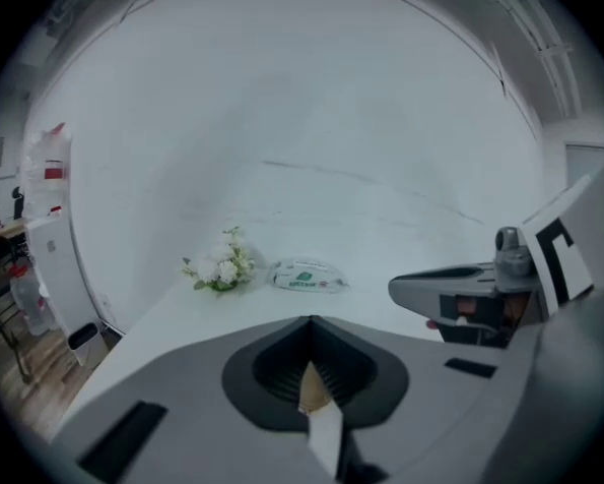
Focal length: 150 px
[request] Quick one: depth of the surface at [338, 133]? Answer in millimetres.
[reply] 366 mm.
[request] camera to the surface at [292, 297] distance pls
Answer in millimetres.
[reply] 355 mm.
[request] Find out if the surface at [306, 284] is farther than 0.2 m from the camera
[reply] Yes.
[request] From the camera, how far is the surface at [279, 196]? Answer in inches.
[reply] 16 in.
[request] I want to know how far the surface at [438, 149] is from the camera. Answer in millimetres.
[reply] 377 mm.
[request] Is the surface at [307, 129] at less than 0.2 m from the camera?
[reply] No.
